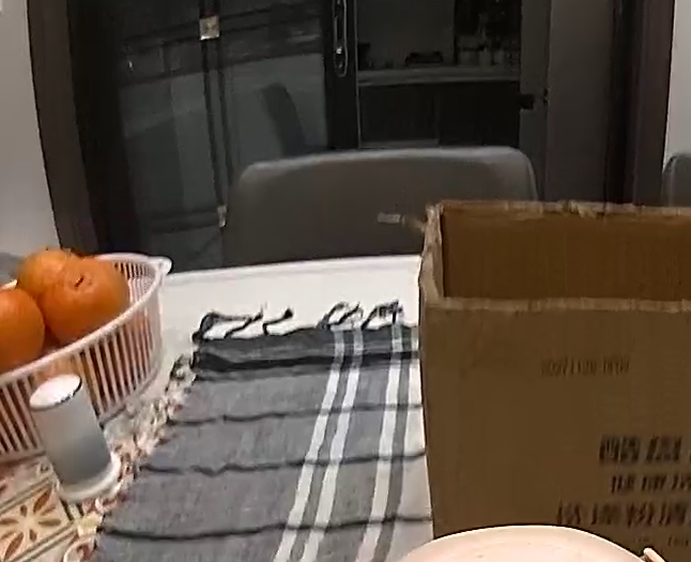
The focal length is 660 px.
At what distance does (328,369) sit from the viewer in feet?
1.682

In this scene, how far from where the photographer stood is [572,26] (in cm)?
156.9

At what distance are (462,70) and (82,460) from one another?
126.42 inches

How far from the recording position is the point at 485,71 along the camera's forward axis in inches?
128.57

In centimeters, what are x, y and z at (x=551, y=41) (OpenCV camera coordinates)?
(49.0, -65.1, 159.9)

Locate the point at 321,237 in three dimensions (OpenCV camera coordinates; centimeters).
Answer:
(-2.9, -5.2, 78.0)

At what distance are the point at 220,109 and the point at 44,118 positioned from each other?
19.35 inches

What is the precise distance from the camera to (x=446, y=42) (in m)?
3.519

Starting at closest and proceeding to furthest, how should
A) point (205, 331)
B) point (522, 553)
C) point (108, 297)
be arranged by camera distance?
point (522, 553) < point (108, 297) < point (205, 331)

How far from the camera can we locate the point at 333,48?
1.557 m

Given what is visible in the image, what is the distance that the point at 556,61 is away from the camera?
5.296ft

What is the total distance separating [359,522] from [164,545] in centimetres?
11.6

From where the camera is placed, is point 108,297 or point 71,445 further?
point 108,297

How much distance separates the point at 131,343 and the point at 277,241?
312 mm

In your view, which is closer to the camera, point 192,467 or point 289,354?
point 192,467

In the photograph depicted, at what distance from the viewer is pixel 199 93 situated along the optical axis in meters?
1.671

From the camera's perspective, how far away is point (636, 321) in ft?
0.679

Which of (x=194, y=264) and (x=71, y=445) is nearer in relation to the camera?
(x=71, y=445)

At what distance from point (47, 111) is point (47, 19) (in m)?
0.252

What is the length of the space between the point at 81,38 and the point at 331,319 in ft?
4.827

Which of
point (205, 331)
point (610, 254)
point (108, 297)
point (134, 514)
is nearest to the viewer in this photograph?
point (610, 254)

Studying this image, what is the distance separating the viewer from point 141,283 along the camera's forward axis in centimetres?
60.1

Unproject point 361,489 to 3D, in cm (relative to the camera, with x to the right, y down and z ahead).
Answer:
(0.7, 12.0, 37.0)
